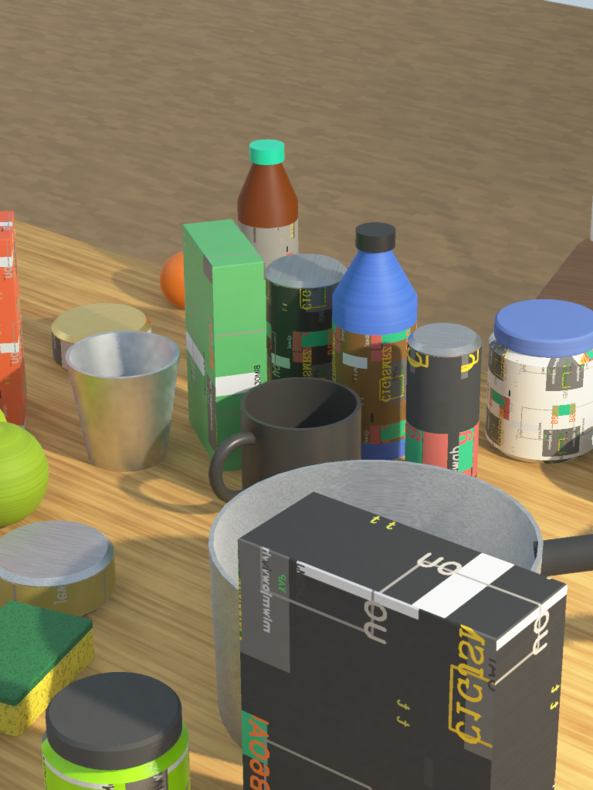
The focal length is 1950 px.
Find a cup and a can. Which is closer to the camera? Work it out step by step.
Cup: pixel (124, 403), depth ≈ 145.5 cm
Can: pixel (57, 567), depth ≈ 129.5 cm
Depths: 129.5 < 145.5
Closer: can
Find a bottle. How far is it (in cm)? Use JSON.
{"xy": [374, 339], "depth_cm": 145.8}
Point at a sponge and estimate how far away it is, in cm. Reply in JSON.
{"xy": [38, 660], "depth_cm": 120.5}
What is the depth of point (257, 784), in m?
1.05
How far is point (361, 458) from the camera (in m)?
1.50
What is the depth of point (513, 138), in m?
5.14
